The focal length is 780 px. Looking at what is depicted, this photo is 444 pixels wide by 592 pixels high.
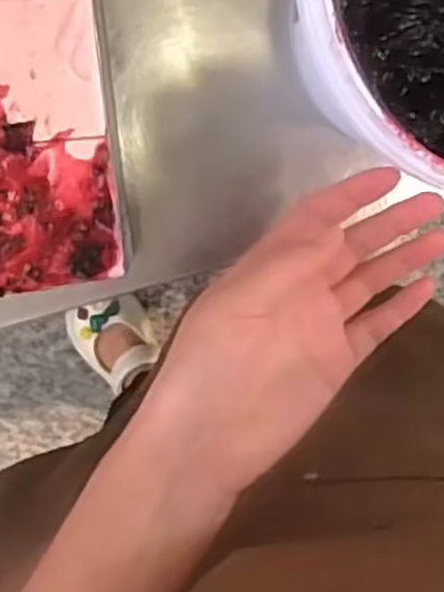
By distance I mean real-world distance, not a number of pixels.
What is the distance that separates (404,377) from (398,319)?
15.6 centimetres

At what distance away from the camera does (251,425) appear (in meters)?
0.345

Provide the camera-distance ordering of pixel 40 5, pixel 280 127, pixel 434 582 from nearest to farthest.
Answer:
pixel 434 582
pixel 40 5
pixel 280 127

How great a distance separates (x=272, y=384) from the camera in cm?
34.9

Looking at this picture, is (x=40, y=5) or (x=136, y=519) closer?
(x=136, y=519)

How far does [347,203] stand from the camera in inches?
14.48

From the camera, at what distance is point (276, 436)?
35.1 centimetres

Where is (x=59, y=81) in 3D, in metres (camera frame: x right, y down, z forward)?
(-0.090, -0.118, 0.431)

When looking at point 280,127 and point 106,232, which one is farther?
point 280,127

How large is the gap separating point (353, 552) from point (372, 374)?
0.216 meters

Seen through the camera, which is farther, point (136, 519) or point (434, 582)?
point (136, 519)

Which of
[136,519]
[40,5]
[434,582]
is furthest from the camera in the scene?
[40,5]

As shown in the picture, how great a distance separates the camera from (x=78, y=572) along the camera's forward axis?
13.32 inches

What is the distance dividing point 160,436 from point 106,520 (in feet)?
0.123

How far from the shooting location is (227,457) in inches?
13.60

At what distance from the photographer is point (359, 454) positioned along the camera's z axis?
43.2 centimetres

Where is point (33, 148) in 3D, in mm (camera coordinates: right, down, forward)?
(-103, -82, 438)

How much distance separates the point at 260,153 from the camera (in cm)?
50.8

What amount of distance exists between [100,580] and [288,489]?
0.102 meters

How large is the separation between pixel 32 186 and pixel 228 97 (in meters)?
0.140

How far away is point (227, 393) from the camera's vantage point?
0.341m

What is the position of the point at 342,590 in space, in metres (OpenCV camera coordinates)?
(0.044, 0.103, 0.300)

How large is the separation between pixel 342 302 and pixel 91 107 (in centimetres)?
17.6
